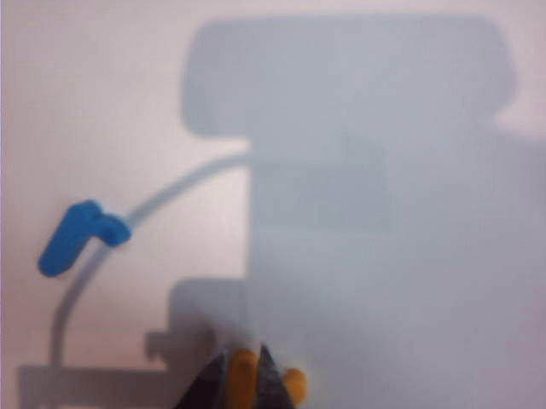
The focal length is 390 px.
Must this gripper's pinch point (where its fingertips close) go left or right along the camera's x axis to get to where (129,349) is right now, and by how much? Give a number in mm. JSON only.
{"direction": "left", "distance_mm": 33}

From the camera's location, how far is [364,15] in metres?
0.091

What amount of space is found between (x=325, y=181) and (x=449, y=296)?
0.045 meters

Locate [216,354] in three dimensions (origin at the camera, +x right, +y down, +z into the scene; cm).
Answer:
(-1.7, 4.2, 10.9)

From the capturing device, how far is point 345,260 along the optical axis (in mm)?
102

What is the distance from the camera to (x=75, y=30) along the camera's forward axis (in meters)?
0.096

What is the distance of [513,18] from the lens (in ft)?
0.292

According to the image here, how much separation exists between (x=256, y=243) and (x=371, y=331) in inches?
1.54

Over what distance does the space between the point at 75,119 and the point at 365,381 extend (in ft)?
0.341

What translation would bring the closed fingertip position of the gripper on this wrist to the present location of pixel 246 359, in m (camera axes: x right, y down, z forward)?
(0.001, 0.003, 0.005)

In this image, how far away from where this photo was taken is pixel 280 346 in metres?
0.107

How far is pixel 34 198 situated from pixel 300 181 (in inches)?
2.81

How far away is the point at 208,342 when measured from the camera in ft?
0.355

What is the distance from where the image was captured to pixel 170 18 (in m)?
0.094

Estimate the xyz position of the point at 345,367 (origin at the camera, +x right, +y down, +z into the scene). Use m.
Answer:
(0.019, 0.045, 0.107)

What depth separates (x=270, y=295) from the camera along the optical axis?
105 millimetres

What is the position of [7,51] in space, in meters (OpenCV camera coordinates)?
(-0.069, -0.039, 0.098)

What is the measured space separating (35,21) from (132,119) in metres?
0.034

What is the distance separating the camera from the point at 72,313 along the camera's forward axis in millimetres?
109

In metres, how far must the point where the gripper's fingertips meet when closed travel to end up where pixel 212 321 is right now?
0.015

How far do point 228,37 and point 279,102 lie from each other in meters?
0.020

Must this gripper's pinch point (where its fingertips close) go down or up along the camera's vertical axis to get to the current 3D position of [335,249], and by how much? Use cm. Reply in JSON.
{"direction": "up", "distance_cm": 2.5}
